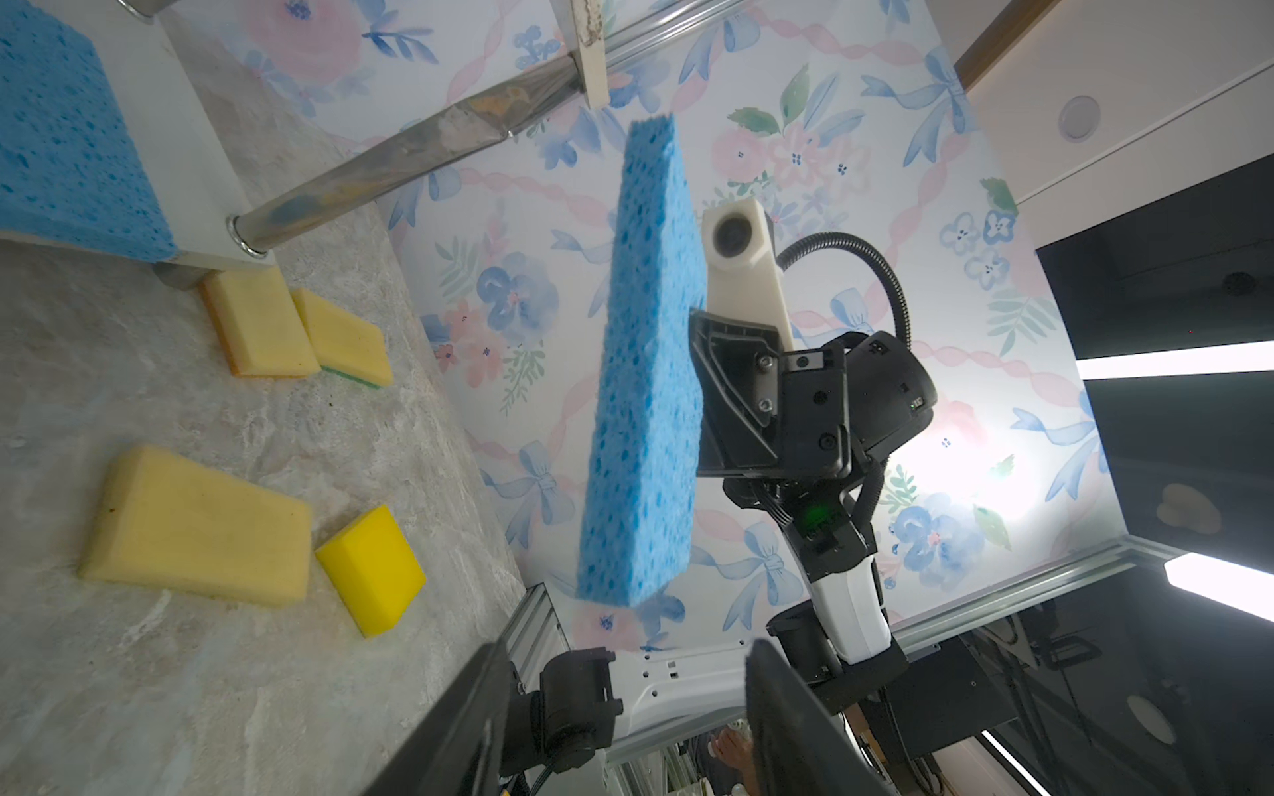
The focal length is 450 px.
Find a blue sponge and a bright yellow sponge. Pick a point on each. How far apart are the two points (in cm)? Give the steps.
Blue sponge: at (643, 462), depth ≈ 11.2 cm
Bright yellow sponge: at (369, 562), depth ≈ 37.9 cm
Gap across the image ≈ 24.8 cm
Depth gap = 37.9 − 11.2 = 26.7 cm
Straight-line distance = √(gap across the image² + depth gap²) = √(24.8² + 26.7²) = 36.4 cm
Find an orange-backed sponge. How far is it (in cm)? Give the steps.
Location: (263, 335)
Opposite edges: (220, 340), (297, 311)
Apparent span = √((297 − 220)² + (340 − 311)²) = 82 px
Real span ≈ 6.6 cm
Distance from the camera = focal length × real span / apparent span = 450 × 6.6 / 82 = 36.2 cm
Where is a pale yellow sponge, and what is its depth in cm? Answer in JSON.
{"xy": [201, 532], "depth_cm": 26.6}
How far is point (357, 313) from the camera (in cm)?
54.9
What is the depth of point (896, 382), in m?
0.27
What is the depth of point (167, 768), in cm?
22.8
